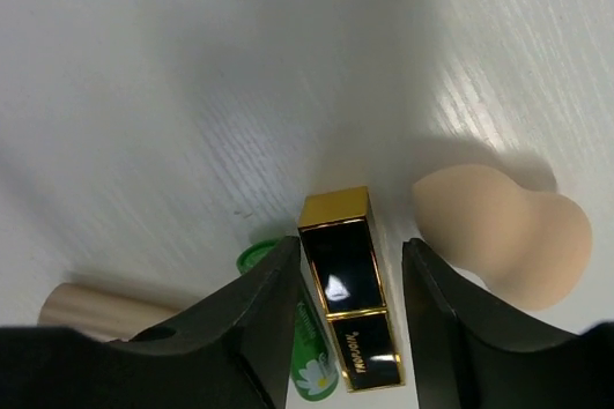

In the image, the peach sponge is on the right.
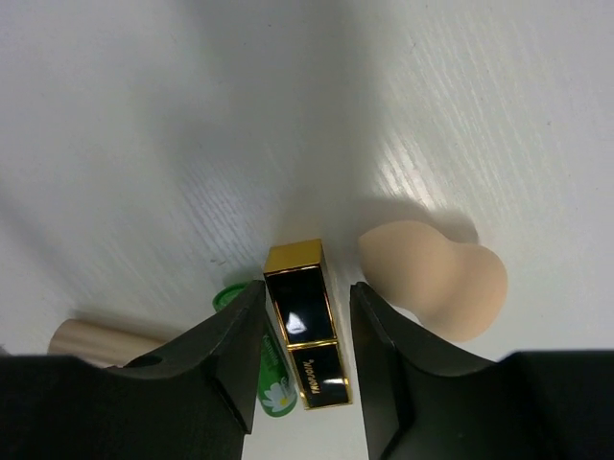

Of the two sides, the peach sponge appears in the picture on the right.
